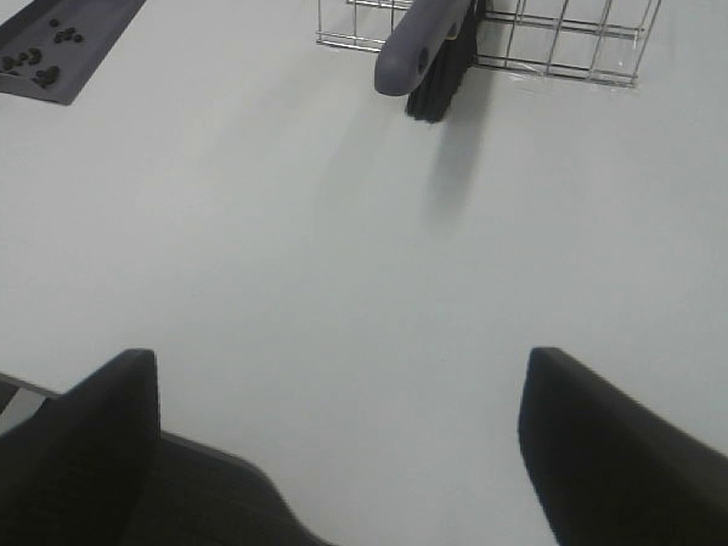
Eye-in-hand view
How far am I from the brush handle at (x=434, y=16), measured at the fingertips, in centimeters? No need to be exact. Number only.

31

